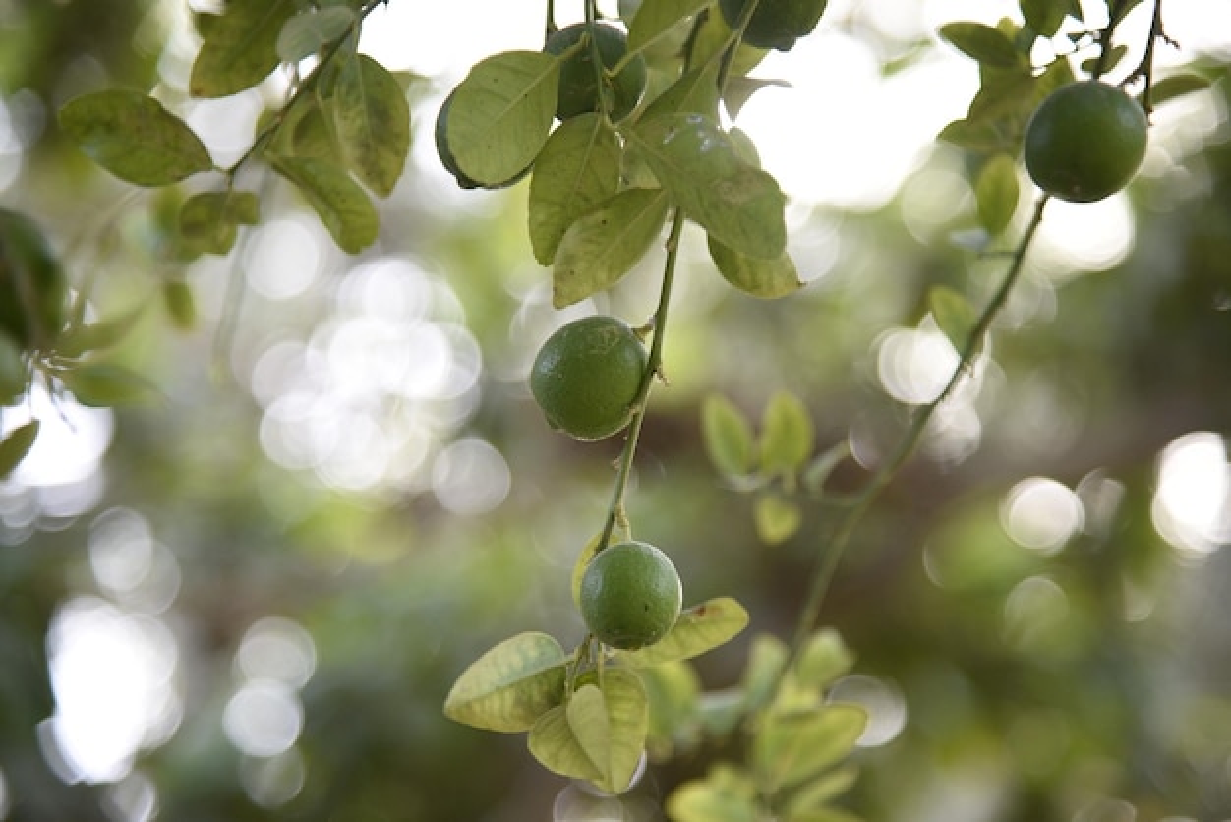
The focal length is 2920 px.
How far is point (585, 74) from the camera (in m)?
0.95
